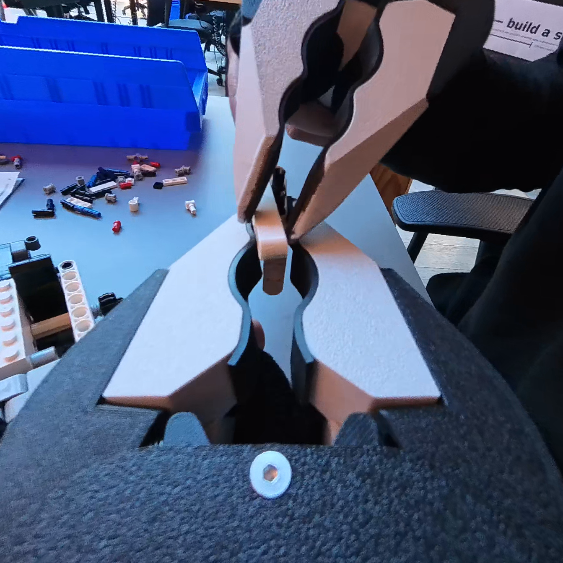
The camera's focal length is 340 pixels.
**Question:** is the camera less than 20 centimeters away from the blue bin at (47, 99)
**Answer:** No.

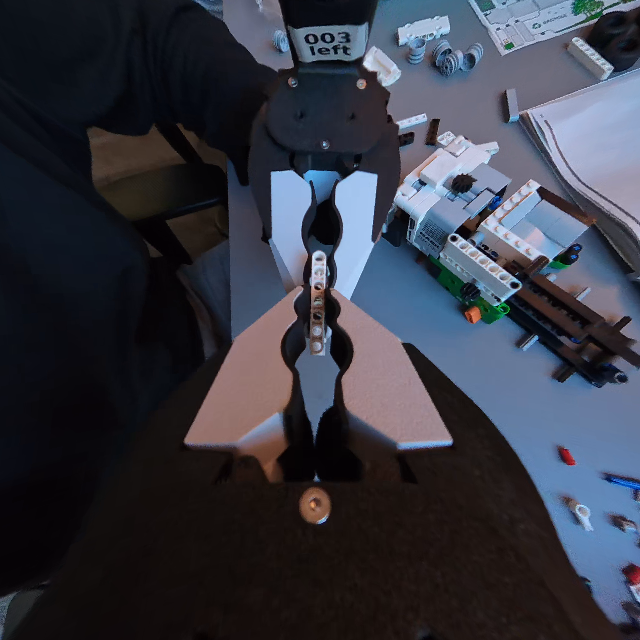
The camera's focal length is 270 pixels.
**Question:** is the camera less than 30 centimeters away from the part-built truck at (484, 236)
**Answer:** Yes.

